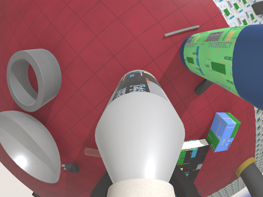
depth order the plug at pixel (203,86) vs the spot at (250,165) - farther:
The spot at (250,165).
nearer of the bowl at pixel (28,147) and the box at pixel (222,131):
The box.
Euclidean the bottle at pixel (140,138)–the plug at pixel (203,86):
16.0cm.
estimated depth of the bottle at pixel (140,138):
5.4cm.
shallower of the spot at (70,101) and the spot at (41,95):
The spot at (41,95).
the spot at (125,1) camera depth:
13.6cm.
